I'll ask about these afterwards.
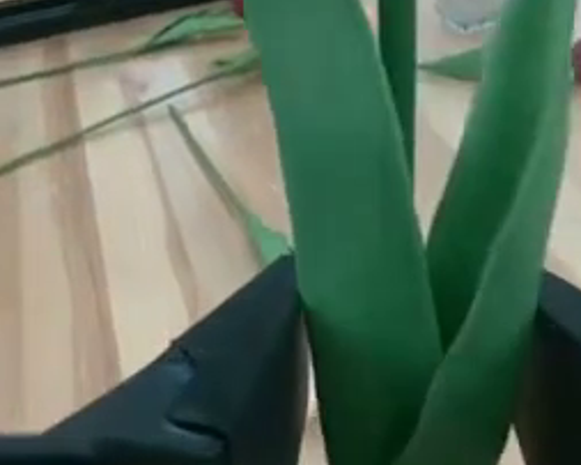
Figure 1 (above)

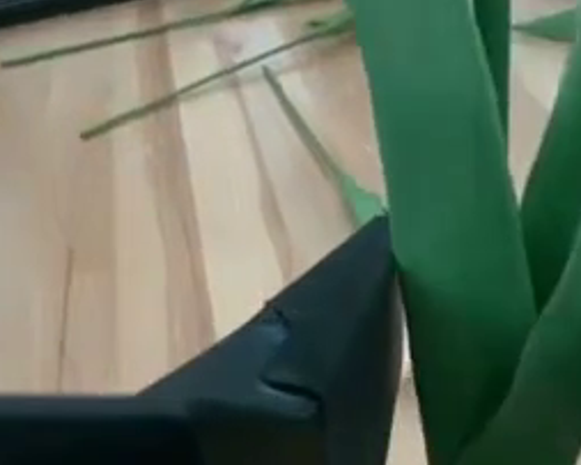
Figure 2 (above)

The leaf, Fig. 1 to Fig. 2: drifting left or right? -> right
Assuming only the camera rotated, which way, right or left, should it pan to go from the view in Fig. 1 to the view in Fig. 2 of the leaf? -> left
